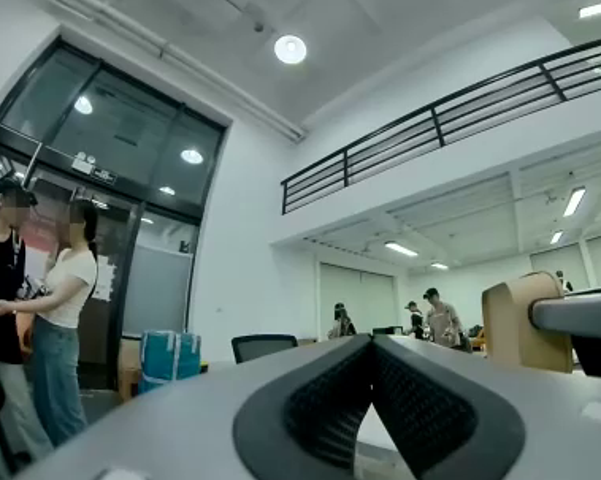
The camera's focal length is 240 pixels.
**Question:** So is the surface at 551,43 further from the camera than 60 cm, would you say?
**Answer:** yes

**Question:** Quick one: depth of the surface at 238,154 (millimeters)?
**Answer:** The depth is 4076 mm.

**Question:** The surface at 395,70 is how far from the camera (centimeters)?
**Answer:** 325.6 cm from the camera.

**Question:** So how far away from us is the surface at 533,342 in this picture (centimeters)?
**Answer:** Its depth is about 13.0 cm.

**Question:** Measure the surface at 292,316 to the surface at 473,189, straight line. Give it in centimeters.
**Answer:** Estimated: 346.2 cm.

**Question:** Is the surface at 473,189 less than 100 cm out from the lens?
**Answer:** no

